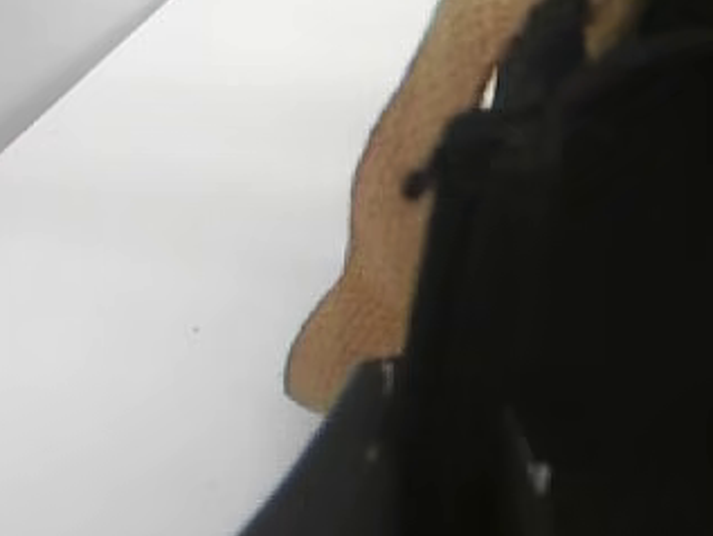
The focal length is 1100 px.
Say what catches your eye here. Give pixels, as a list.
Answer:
- tan handle [441,118]

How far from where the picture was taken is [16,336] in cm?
34.8

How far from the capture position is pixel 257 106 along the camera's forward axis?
46.6 centimetres

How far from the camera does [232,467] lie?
12.06 inches

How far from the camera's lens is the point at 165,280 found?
1.214 ft

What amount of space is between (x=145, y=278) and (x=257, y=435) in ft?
0.269

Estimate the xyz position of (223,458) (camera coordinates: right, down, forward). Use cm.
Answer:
(-3.5, 5.1, 30.8)

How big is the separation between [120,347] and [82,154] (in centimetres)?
11.6

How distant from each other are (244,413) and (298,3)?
0.944 feet

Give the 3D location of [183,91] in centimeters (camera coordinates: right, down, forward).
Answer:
(-7.4, -7.6, 47.5)

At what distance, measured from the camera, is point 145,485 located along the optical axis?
0.301m

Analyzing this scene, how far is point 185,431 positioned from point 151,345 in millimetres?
38

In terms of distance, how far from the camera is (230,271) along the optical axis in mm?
375

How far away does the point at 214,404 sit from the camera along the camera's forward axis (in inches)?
12.79

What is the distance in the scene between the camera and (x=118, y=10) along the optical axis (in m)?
0.532
